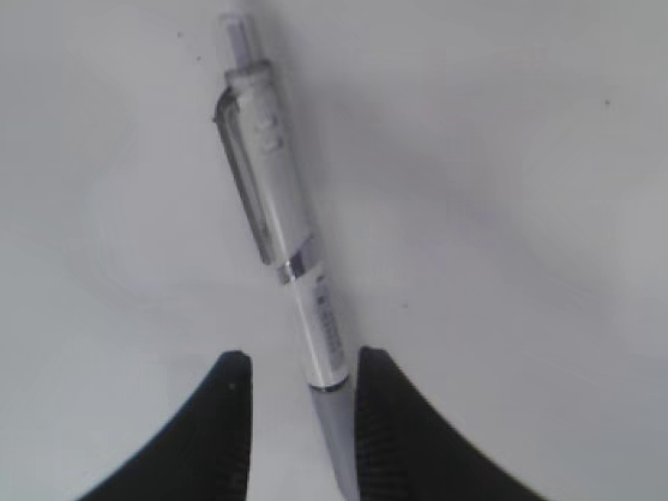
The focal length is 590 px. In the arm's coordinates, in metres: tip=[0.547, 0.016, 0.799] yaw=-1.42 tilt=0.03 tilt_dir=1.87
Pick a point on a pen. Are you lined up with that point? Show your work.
Pen: pixel (253, 132)
Spot straight below the gripper: (306, 323)
Error right in the image ≈ -0.013 m
Error up in the image ≈ 0.047 m
Image right, in the arm's axes = (cos(yaw), sin(yaw)) = (cos(-1.42), sin(-1.42)) = (0.150, -0.989)
Image up, in the arm's axes = (-sin(yaw), cos(yaw)) = (0.989, 0.150)
Move = error right * image right + error up * image up = -0.013 * (0.150, -0.989) + 0.047 * (0.989, 0.150) = (0.045, 0.020) m
New position = tip + move = (0.547, 0.016) + (0.045, 0.020) = (0.592, 0.036) m
Length of the move = sqrt(0.045^2 + 0.020^2) = 0.049 m
Lined up (within 0.02 m)? 0.049 >= 0.02, so no
